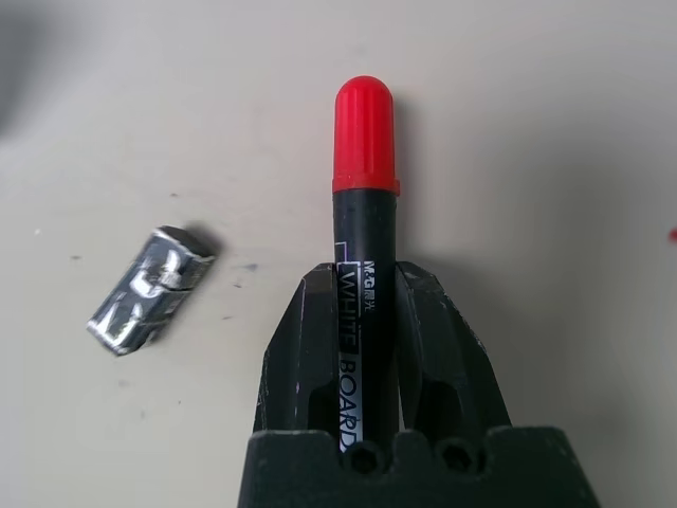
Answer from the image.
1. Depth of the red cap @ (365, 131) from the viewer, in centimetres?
It's roughly 11.6 cm from the lens.
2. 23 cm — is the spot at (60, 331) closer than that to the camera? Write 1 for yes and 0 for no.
1
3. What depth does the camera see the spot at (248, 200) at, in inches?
Approximately 5.6 in.
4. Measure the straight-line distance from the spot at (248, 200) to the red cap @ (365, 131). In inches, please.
It comes to 1.9 in.
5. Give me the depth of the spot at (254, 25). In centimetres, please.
Estimated at 14.5 cm.
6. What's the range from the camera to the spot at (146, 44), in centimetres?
Estimated at 15.0 cm.
